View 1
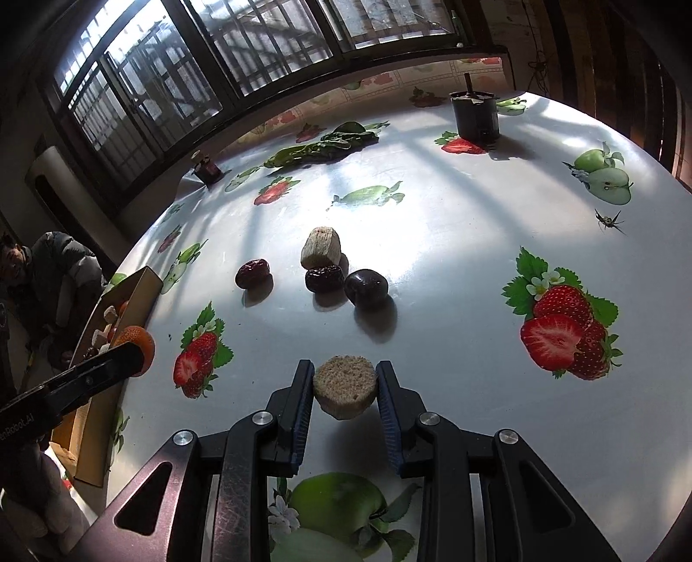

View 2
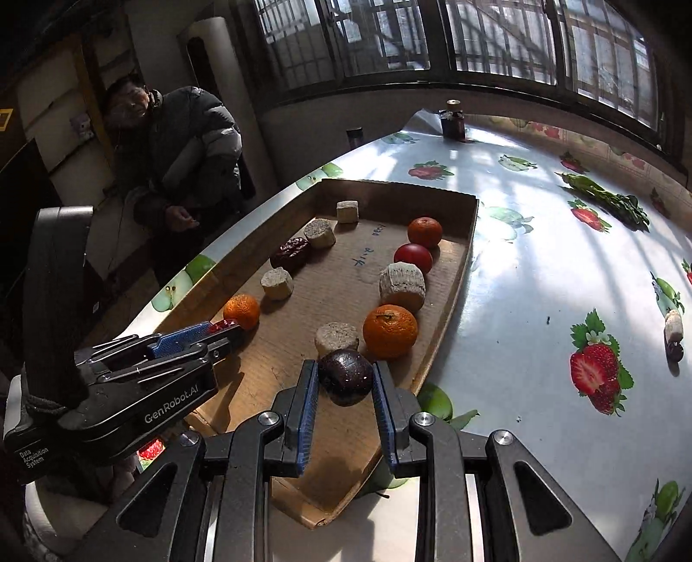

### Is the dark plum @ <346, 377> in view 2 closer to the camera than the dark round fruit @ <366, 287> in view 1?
yes

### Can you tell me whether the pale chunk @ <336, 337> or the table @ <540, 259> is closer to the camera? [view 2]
pale chunk

